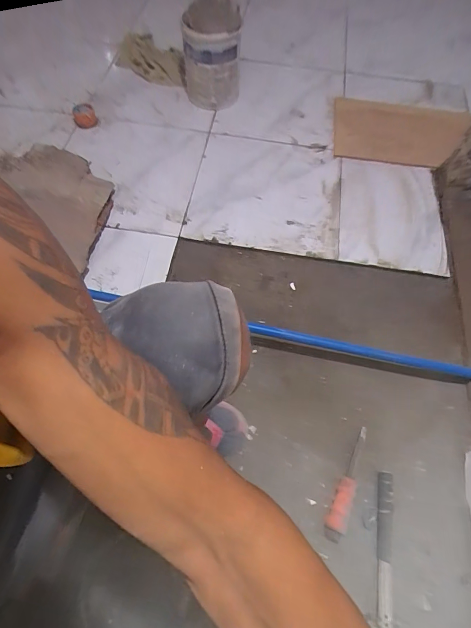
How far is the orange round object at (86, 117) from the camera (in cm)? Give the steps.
Edges: (73, 119), (98, 119)
Actual size ~ 7.6 cm
Apparent size = 98 - 73 = 25 px
Focal length ~ 340 px
Distance from the camera = focal length * actual size / apparent size = 340 * 7.6 / 25 = 103.4 cm
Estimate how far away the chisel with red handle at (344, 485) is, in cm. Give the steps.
Edges: (362, 427), (332, 541)
Actual size ~ 21.7 cm
Apparent size = sqrt((362 - 332)**2 + (541 - 427)**2) = 118 px
Distance from the camera = focal length * actual size / apparent size = 340 * 21.7 / 118 = 62.5 cm
